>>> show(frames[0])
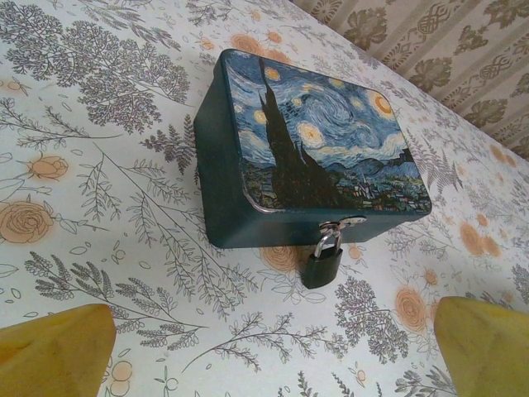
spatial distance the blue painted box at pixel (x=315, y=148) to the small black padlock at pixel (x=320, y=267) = 8.9cm
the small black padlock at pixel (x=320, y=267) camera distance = 24.7cm
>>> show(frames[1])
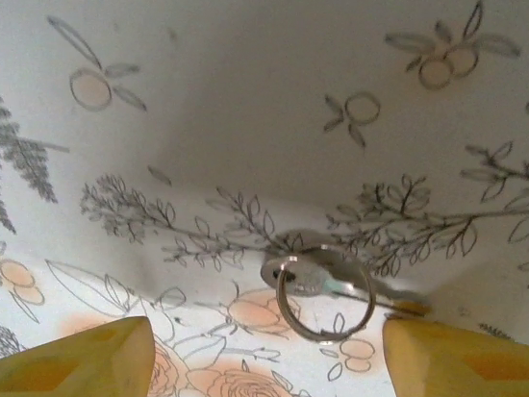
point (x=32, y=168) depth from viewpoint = 8.7cm
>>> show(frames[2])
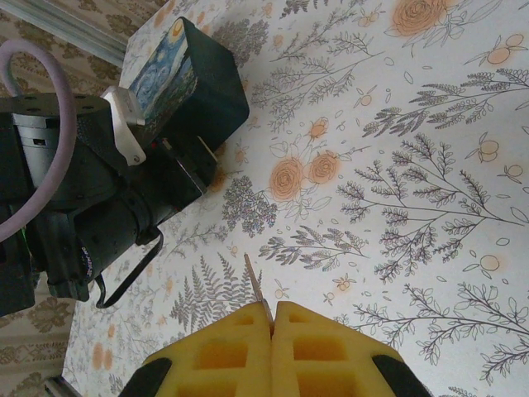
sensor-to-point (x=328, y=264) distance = 25.5cm
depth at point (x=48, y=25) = 67.8cm
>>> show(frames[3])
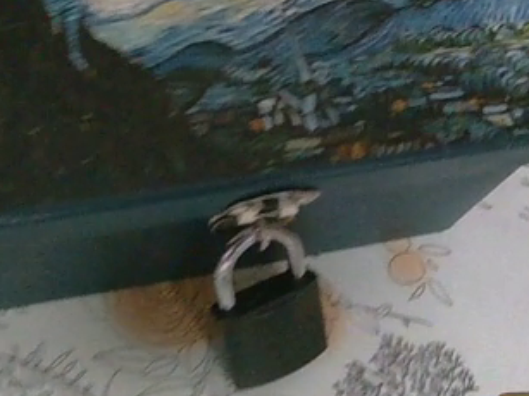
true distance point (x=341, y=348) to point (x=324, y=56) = 9.6cm
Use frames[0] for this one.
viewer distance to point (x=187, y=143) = 26.9cm
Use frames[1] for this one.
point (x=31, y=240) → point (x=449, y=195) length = 10.2cm
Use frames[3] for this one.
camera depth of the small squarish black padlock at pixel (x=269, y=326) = 18.8cm
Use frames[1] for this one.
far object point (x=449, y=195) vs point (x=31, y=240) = Point (x=31, y=240)
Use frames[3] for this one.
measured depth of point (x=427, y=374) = 21.7cm
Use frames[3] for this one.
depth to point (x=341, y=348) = 21.5cm
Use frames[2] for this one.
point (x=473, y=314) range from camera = 18.3cm
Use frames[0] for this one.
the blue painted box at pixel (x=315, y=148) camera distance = 22.6cm
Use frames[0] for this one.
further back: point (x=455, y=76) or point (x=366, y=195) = Point (x=455, y=76)
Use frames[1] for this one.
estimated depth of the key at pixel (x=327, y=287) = 8.9cm
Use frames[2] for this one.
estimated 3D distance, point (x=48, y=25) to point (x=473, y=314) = 87.9cm
